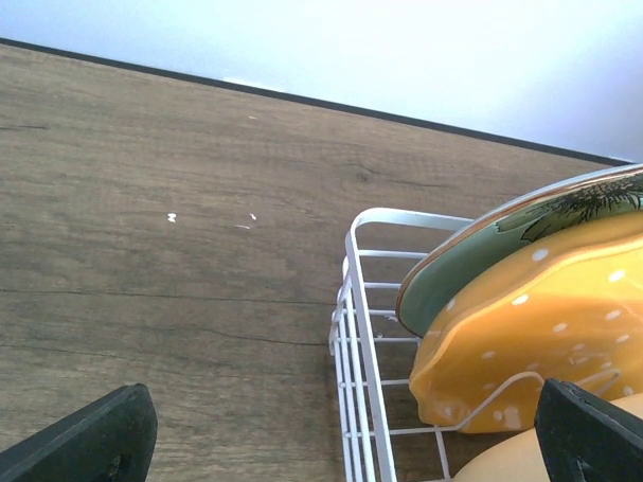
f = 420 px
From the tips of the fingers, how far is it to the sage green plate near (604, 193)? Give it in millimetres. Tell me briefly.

The sage green plate is 142 millimetres away.

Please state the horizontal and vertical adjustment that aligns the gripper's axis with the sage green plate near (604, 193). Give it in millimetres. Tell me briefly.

It's 106 millimetres right and 25 millimetres up.

